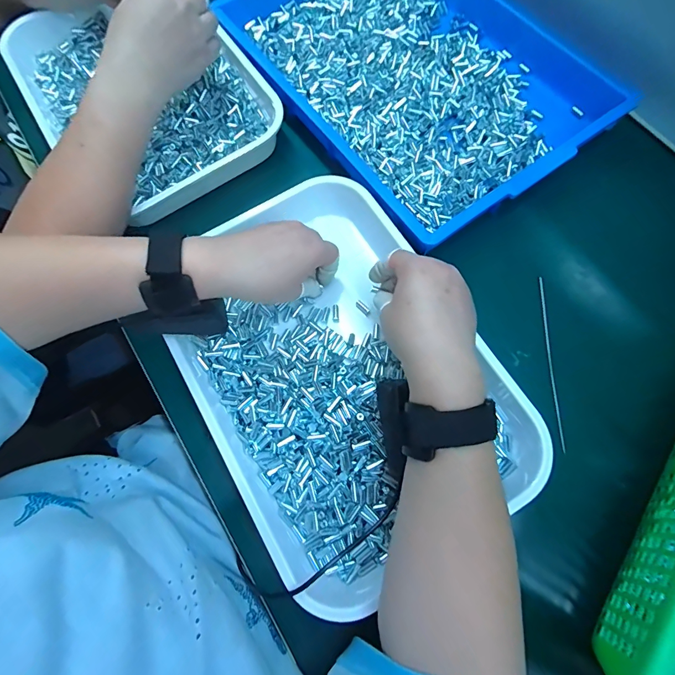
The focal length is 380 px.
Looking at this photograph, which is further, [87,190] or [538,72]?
[538,72]

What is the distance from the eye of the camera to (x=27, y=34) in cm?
47.3

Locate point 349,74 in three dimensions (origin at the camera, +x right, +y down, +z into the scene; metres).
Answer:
(0.014, -0.314, 0.451)

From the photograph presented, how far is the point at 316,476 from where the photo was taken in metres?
0.314

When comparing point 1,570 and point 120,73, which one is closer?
point 1,570

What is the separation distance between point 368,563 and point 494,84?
52.2 centimetres

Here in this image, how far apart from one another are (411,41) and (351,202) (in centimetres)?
26.8

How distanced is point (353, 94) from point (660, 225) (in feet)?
1.250

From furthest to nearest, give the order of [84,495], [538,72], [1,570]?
[538,72], [84,495], [1,570]

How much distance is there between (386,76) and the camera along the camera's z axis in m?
0.446

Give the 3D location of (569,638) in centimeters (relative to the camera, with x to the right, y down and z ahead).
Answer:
(18.9, 24.5, 30.7)

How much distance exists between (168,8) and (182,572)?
0.461 m

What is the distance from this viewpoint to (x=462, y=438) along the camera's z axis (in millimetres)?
231

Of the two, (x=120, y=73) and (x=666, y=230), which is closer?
(x=120, y=73)

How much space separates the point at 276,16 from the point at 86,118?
0.321m

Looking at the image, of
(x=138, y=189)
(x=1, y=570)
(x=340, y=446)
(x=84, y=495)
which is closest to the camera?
(x=1, y=570)

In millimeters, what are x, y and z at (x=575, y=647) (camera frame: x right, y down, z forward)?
(190, 247, 300)

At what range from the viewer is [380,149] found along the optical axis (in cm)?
42.6

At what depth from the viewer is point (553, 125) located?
0.438 m

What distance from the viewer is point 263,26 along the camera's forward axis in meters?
0.493

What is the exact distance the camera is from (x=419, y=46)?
46.6cm

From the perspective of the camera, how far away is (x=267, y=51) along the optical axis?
47.6cm

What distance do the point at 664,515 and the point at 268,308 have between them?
36.7cm
